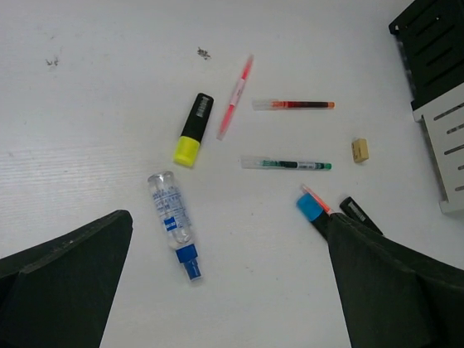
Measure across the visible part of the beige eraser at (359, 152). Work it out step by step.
Physical size ≈ 3.5 cm
Endpoints: (358, 139), (361, 161)
Size in pixels = √((361 - 358)² + (161 - 139)²) = 22 px
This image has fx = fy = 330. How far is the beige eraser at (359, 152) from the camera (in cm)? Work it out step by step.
Depth = focal length · physical size / size in pixels = 330 · 3.5 / 22 = 52.5 cm
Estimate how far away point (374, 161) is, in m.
0.522
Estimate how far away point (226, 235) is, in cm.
40.8
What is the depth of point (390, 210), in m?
0.504
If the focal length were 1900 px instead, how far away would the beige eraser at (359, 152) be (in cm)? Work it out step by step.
Depth = focal length · physical size / size in pixels = 1900 · 3.5 / 22 = 302.3 cm
